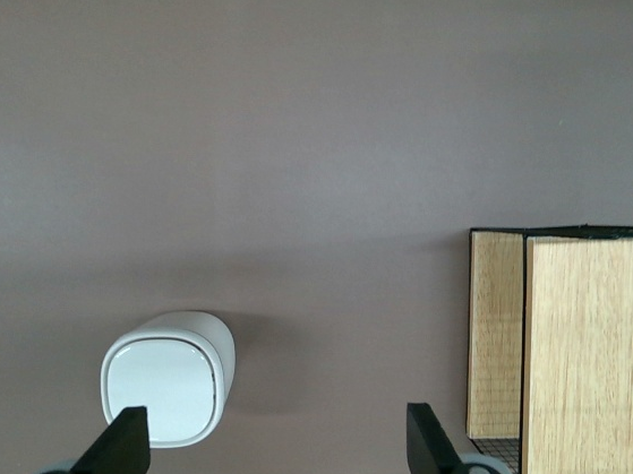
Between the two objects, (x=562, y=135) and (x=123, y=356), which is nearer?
(x=123, y=356)

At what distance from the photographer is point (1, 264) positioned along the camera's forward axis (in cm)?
58.3

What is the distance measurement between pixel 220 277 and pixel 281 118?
23.0cm

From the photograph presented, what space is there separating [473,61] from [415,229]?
0.235m

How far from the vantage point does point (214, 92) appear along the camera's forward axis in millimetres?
579

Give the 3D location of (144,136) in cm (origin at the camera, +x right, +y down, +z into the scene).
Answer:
(-22.9, -13.4, 57.9)

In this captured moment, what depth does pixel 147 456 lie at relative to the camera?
134 mm

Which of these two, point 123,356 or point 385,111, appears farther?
point 385,111

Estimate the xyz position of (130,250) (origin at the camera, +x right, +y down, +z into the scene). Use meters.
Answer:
(-0.253, 0.019, 0.588)

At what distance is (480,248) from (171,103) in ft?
1.484

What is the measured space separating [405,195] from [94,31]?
46.3 cm

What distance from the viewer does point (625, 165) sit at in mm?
603

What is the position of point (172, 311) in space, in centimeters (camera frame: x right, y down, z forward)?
(-19.9, 10.4, 59.6)

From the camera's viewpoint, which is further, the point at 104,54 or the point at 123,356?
the point at 104,54

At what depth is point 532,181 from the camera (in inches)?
23.63

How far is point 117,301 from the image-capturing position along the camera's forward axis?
592mm

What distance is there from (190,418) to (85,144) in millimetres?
381

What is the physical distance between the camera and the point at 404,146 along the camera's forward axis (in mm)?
592

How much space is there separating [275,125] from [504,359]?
44.2 cm

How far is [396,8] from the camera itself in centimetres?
58.0

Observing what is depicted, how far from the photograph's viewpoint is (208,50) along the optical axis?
57.6 centimetres
